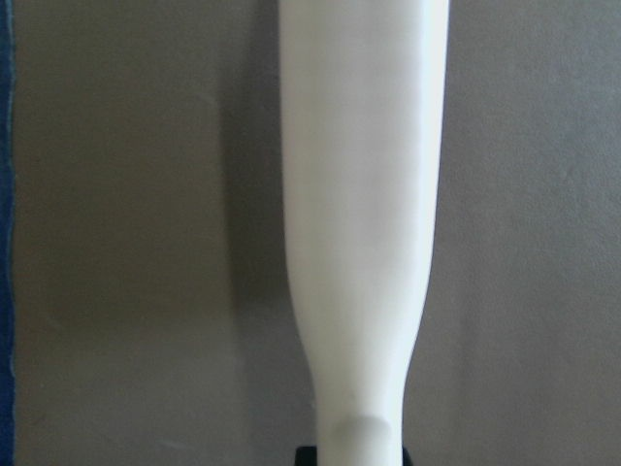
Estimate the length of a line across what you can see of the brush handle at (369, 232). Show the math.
Actual size ≈ 3.7 cm
Edge pixels: (285, 232), (433, 232)
Size in pixels = 433 - 285 = 148 px
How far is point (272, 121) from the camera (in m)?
0.17
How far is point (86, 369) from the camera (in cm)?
18.5
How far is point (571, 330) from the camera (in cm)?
19.0
